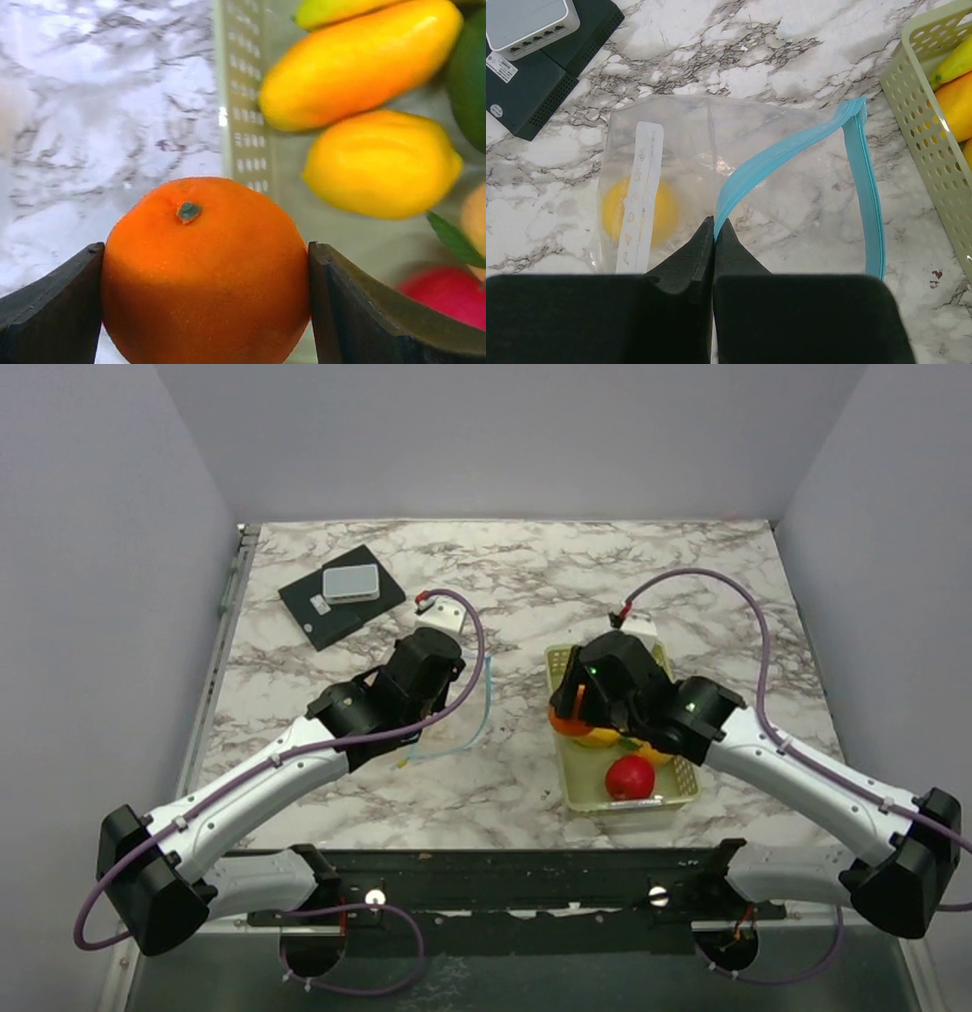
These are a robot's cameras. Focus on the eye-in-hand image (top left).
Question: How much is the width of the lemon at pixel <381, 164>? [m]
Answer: Approximately 0.08 m.

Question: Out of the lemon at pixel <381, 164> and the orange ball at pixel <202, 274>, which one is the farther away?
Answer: The lemon, by depth.

